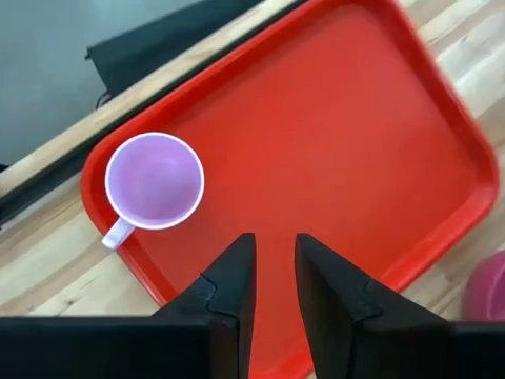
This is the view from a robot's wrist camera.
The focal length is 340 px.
Exercise: find the lateral displacement from the fingertips to the tray at (322,120). [mm]
=> Right 81 mm.
Exercise: find the lateral displacement from the fingertips to the small pink cup at (154,168). [mm]
=> Left 117 mm.
What forward distance along the gripper's pointing direction separates the fingertips from the small pink cup at (154,168) (mm)?
=> 270 mm.
What's the approach-axis offset to the tray at (322,120) from the fingertips (mm)?
=> 339 mm.
